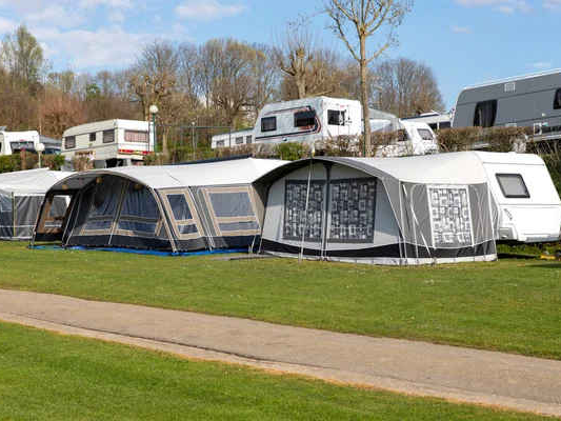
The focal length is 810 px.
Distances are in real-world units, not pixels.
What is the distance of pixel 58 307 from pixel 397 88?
58.9m

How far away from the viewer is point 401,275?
1449 cm

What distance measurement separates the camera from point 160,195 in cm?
2019

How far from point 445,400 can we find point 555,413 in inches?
32.4

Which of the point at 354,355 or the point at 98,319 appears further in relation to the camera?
the point at 98,319

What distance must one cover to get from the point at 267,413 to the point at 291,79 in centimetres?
4698

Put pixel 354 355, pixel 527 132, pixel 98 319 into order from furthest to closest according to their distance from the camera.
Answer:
pixel 527 132, pixel 98 319, pixel 354 355

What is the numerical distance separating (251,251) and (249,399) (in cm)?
1409

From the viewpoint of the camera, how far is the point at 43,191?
28.7 metres

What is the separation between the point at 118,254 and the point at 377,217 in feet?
24.5

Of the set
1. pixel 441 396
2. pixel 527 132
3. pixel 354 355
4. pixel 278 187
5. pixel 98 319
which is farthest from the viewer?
pixel 527 132

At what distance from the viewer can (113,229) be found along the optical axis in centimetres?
2229

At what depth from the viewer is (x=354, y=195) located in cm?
1762

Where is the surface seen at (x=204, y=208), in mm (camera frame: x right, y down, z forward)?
(-1958, -41, 20788)

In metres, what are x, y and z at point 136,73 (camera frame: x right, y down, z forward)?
(-12.12, -11.55, 67.63)

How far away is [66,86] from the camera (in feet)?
260

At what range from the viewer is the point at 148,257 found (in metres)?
19.9

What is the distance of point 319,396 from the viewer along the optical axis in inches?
253

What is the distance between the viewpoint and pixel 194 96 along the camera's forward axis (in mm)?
66530

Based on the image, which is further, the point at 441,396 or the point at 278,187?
the point at 278,187

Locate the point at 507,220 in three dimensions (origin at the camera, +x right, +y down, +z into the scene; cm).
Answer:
(488, 21, 1732)

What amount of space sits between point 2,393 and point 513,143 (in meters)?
19.5

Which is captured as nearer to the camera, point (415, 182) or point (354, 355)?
point (354, 355)
